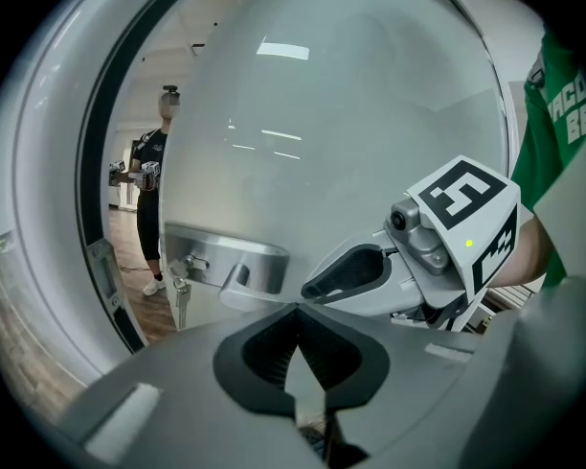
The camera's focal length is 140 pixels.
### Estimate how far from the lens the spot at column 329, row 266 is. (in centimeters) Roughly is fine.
13 centimeters

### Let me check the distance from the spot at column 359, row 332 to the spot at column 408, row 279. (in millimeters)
52 millimeters

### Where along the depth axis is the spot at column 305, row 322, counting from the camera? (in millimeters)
89 millimeters

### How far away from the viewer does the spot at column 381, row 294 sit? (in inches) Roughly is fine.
3 inches

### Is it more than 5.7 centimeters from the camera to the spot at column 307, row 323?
yes

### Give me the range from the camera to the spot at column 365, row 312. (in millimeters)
87 millimeters

